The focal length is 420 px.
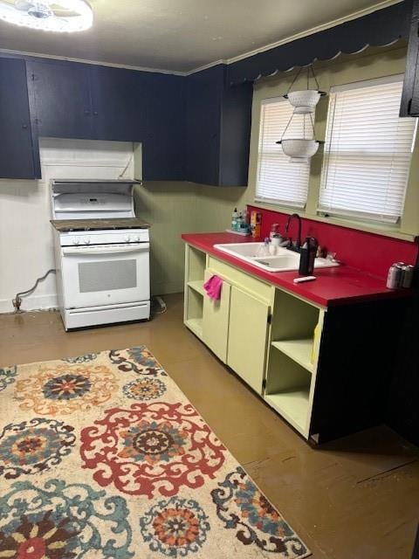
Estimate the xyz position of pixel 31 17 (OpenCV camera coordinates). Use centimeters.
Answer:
(-87, -128, 206)

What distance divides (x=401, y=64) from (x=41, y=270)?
337 cm

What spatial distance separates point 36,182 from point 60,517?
2.96 m

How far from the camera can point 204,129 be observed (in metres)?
3.75

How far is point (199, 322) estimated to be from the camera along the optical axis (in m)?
3.70

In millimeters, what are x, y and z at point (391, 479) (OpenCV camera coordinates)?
(893, 983, 2057)

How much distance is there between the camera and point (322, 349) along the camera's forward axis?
6.98 feet

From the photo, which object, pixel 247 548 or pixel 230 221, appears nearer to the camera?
pixel 247 548

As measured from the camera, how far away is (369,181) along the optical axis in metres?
2.53

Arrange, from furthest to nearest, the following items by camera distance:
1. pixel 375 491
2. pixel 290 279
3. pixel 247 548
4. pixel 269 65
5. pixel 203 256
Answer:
pixel 203 256, pixel 269 65, pixel 290 279, pixel 375 491, pixel 247 548

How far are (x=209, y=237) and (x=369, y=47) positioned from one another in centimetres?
175

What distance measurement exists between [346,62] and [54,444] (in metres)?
2.77

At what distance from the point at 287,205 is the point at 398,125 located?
3.56 ft

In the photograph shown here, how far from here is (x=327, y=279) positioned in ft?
7.80

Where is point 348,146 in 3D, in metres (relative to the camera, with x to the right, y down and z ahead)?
(0.88, -0.84, 2.64)

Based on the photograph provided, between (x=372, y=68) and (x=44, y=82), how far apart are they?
2.57 m

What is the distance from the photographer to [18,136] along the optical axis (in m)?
3.49

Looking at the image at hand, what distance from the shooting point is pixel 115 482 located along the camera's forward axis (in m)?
1.96

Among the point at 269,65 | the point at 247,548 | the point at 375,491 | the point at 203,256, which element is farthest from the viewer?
the point at 203,256

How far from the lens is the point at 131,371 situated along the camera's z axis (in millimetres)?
2975

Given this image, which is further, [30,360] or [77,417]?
[30,360]

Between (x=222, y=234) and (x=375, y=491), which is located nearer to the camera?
(x=375, y=491)

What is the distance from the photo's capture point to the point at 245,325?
9.04 ft
